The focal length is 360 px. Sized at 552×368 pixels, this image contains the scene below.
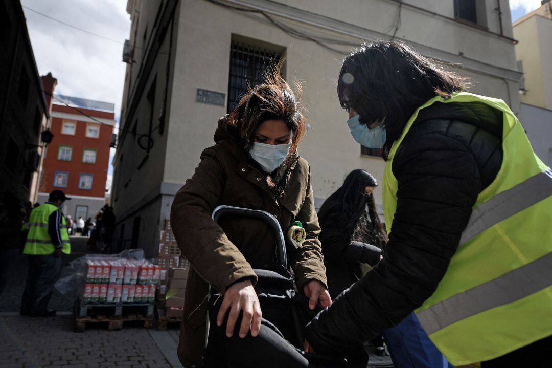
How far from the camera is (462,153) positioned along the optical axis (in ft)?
3.35

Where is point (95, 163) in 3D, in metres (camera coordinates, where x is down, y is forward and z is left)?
(-2.15, 37.28, 18.45)

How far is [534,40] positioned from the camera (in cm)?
1578

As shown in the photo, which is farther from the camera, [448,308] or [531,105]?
[531,105]

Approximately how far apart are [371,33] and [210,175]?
7928 millimetres

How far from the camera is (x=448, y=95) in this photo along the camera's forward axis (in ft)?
4.02

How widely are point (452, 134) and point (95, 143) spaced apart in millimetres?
41543

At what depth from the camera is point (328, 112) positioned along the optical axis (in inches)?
296

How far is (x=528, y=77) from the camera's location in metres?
15.7

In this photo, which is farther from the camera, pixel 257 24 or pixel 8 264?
pixel 257 24

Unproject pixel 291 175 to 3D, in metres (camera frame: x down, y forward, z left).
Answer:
(-0.04, 1.88, -0.08)

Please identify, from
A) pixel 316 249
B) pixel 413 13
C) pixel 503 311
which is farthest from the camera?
pixel 413 13

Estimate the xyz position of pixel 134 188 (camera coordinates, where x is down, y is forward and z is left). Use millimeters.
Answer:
(132, 10406, 4055)

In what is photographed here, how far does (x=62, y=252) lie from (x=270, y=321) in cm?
568

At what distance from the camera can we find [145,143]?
9273 mm

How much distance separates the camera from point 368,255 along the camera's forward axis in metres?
3.44

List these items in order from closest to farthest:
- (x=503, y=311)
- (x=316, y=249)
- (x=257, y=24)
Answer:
1. (x=503, y=311)
2. (x=316, y=249)
3. (x=257, y=24)

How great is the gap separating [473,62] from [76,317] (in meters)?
10.1

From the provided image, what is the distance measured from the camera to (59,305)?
624cm

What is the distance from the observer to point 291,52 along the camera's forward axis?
24.5ft

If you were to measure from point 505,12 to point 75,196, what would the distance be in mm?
37482

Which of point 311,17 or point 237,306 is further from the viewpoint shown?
point 311,17

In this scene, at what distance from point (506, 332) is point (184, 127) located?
593cm
